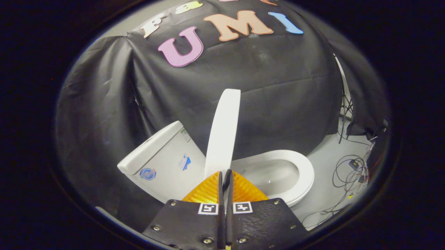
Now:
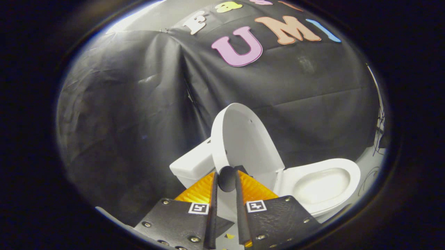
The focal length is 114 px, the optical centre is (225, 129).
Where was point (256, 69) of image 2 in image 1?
[195, 68]
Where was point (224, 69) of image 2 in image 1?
[167, 70]
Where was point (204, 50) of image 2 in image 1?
[152, 53]
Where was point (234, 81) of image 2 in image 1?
[174, 81]
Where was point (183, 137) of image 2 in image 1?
[131, 139]
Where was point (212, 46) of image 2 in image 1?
[159, 48]
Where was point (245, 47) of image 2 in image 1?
[187, 47]
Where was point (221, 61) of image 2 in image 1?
[165, 63]
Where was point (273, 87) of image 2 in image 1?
[210, 84]
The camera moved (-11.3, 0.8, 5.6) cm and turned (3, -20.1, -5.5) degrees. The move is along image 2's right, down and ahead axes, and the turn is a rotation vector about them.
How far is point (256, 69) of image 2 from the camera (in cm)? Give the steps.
Match in image 1: (195, 68)
Lens distortion: too large to triangulate
Estimated depth ≈ 57.1 cm
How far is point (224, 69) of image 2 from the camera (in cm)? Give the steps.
Match in image 1: (167, 70)
Lens distortion: too large to triangulate
Estimated depth ≈ 65.6 cm
